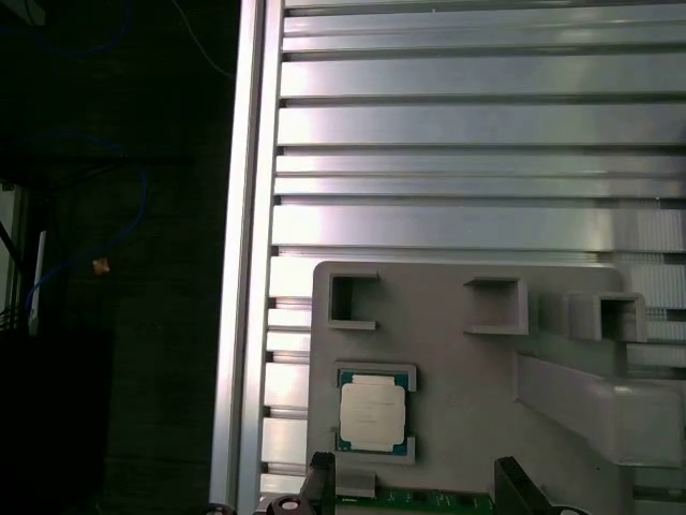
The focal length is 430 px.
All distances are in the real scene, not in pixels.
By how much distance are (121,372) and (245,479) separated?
40.43 inches

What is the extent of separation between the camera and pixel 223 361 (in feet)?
1.032

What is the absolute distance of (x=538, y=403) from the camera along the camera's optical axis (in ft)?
0.809

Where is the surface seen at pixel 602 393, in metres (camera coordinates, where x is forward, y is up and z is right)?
(0.160, -0.050, 0.099)

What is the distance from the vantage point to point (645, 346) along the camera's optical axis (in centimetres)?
29.0

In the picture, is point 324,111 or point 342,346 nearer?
point 342,346

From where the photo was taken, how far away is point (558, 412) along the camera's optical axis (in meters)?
0.219

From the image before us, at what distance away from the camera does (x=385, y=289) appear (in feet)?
1.003

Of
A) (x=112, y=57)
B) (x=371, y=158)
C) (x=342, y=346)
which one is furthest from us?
(x=112, y=57)

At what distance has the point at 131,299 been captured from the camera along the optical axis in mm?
1190

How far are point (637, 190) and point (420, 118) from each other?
16.5 cm

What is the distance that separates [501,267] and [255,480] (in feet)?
0.769

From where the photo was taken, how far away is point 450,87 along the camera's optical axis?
323 millimetres

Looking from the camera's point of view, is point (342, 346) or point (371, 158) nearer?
point (342, 346)

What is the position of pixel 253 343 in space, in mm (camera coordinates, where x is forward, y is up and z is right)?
(317, -60, -68)

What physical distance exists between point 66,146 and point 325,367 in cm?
134.2

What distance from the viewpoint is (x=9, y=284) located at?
3.580 feet

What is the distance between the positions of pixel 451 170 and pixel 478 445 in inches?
7.74

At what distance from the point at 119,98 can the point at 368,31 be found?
3.988ft

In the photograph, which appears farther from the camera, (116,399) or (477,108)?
(116,399)

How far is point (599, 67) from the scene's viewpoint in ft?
1.032

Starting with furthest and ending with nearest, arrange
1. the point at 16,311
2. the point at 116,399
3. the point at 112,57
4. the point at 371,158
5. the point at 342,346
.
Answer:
the point at 112,57 > the point at 116,399 > the point at 16,311 > the point at 371,158 > the point at 342,346

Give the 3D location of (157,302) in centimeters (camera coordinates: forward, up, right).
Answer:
(118.3, -11.0, -52.4)
